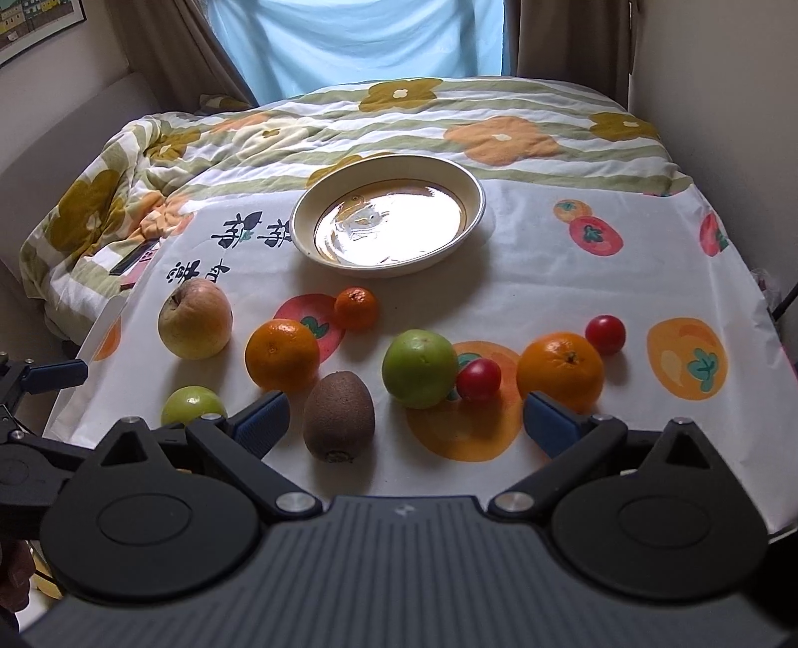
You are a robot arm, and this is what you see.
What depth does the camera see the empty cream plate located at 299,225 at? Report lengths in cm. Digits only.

37.5

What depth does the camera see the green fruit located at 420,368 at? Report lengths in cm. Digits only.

23.7

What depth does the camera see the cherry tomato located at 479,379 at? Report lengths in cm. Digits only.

24.5

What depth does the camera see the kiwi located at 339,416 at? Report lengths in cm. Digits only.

22.7

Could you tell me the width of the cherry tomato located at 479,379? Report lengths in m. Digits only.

0.031

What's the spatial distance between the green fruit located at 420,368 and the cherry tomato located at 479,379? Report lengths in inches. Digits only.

1.7

